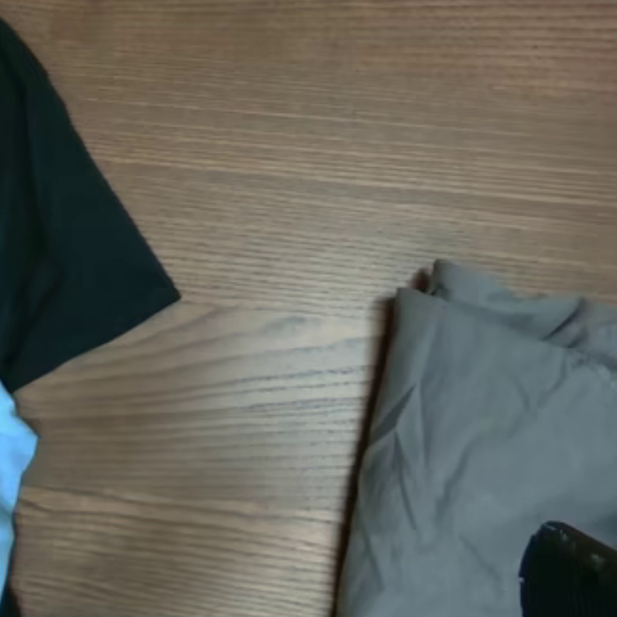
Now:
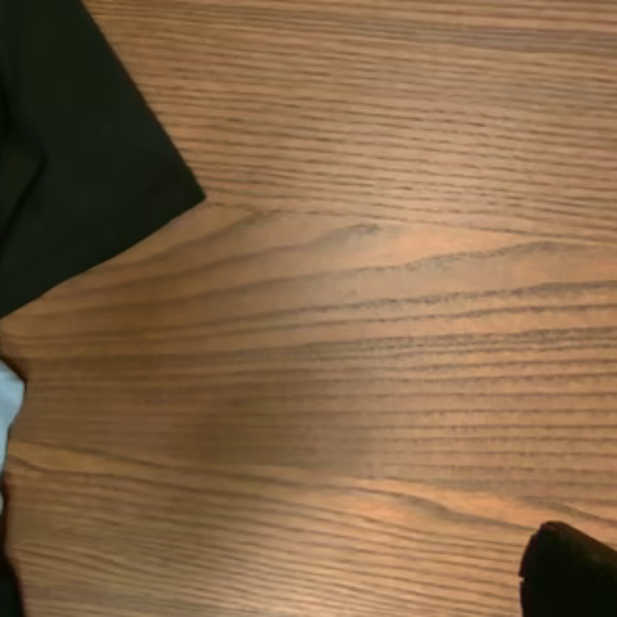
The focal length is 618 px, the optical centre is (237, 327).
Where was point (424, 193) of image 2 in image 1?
[337, 296]
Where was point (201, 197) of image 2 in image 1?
[177, 297]
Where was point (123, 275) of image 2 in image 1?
[119, 354]
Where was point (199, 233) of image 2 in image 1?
[176, 324]
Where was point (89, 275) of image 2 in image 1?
[92, 354]
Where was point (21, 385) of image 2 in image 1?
[35, 439]
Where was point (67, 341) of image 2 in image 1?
[72, 405]
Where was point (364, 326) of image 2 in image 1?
[298, 391]
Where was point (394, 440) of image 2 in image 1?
[324, 478]
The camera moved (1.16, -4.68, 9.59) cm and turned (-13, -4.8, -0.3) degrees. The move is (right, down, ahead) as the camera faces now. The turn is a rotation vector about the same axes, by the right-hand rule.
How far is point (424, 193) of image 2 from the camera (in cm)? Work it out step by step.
In image 1: (337, 296)
Lens distortion: small
Corrected for the turn = (337, 296) rotated by (13, 4.8, 0.3) degrees = (397, 150)
Shift in y = 150 - 193 = -43 px
Pixels from centre = 150 - 327 = -177 px
Depth = (focal length * move down - pixels from centre * move ahead) / shift = (618 * (-4.68) - (-177) * 9.59) / (-43) = (-2892.24 - (-1697.43)) / (-43) = -1194.81 / (-43) = 27.8 cm
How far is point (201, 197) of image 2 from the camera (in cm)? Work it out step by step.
In image 1: (177, 297)
Lens distortion: small
Corrected for the turn = (177, 297) rotated by (13, 4.8, 0.3) degrees = (228, 153)
Shift in y = 153 - 197 = -44 px
Pixels from centre = 153 - 327 = -174 px
Depth = (focal length * move down - pixels from centre * move ahead) / shift = (618 * (-4.68) - (-174) * 9.59) / (-44) = (-2892.24 - (-1668.66)) / (-44) = -1223.58 / (-44) = 27.8 cm
